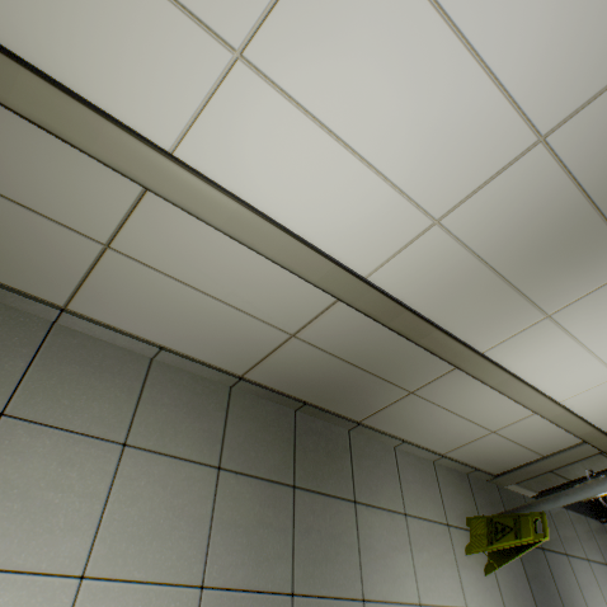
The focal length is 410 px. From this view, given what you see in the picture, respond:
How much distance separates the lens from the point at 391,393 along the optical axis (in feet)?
8.95

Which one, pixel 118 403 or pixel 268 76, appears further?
pixel 118 403

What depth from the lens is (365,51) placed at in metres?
1.20

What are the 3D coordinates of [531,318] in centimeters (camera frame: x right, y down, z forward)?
(127, 8, 217)

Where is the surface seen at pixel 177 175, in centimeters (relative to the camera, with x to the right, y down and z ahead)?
(-45, -47, 148)

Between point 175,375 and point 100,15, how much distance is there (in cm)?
175

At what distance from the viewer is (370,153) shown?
1453 millimetres

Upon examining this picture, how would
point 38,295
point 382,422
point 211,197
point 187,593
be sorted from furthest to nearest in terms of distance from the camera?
point 382,422 → point 38,295 → point 187,593 → point 211,197

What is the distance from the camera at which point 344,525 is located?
2599 millimetres

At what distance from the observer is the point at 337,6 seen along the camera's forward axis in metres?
1.11

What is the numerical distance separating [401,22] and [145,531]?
2.20 meters

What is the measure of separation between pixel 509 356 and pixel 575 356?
0.44 meters

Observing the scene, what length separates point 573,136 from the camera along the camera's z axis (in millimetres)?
1385

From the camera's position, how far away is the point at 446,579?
114 inches

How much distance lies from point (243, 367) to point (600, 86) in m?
2.15

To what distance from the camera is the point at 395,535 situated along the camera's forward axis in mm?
2816

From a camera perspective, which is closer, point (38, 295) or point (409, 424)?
point (38, 295)

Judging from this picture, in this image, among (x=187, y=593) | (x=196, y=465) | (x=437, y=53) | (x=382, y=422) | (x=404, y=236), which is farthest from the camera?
(x=382, y=422)

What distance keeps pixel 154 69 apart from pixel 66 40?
9.6 inches

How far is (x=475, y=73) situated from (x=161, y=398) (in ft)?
6.84

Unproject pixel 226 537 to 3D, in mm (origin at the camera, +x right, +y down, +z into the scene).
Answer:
(-357, 1120, 2119)

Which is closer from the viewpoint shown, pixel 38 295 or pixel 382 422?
pixel 38 295

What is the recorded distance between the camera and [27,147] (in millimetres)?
1466
